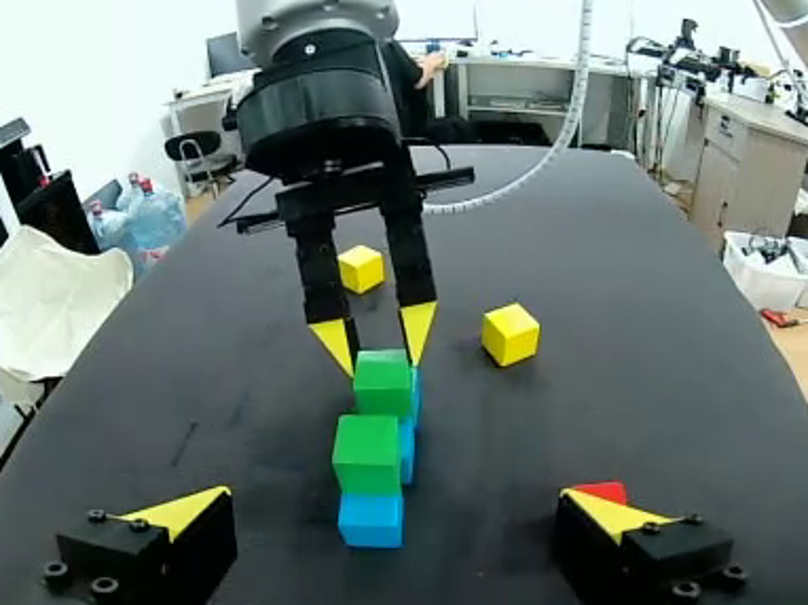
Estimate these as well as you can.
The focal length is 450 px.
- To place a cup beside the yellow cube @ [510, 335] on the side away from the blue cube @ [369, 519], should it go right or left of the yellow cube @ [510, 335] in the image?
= right
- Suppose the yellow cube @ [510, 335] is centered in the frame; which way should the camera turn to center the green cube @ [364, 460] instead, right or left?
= left
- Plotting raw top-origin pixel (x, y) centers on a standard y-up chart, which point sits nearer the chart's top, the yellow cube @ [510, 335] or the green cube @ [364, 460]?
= the green cube
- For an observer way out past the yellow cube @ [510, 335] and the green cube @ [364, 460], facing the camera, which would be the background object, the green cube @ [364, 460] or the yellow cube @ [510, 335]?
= the green cube
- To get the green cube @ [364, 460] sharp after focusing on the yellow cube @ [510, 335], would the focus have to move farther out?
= no
